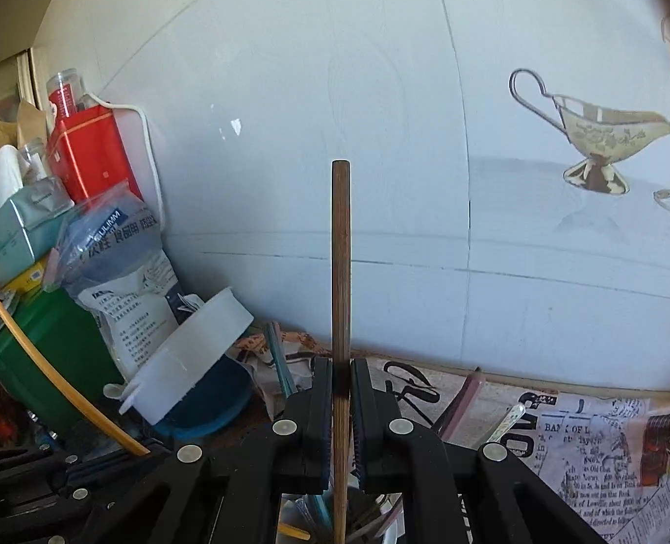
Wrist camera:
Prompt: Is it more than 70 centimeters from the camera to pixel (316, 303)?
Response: no

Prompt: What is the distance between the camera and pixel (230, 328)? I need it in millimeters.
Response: The depth is 284 millimeters.

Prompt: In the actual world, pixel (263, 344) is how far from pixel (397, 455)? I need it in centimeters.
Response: I get 26.8 centimeters.

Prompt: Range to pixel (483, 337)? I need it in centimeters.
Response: That's 26.3 centimeters.

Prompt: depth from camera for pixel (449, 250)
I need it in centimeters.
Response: About 23.3 centimeters.

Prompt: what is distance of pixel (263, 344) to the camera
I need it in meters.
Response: Estimated at 0.316 meters.

